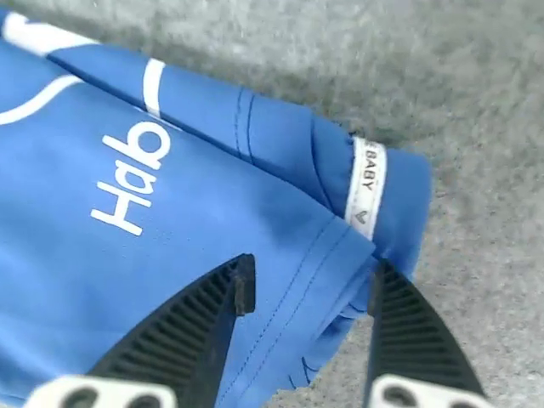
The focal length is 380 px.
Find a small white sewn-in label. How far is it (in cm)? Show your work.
Pixel: (369, 170)
Edge pixels: (361, 232), (371, 142)
Size in the image = sqrt((371 - 361)**2 + (232 - 142)**2) = 91 px
Physical size ~ 3.0 cm
Distance from the camera = focal length * physical size / size in the image = 380 * 3.0 / 91 = 12.5 cm
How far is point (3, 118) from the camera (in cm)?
12.2
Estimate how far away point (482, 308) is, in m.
0.177
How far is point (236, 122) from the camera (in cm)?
12.1
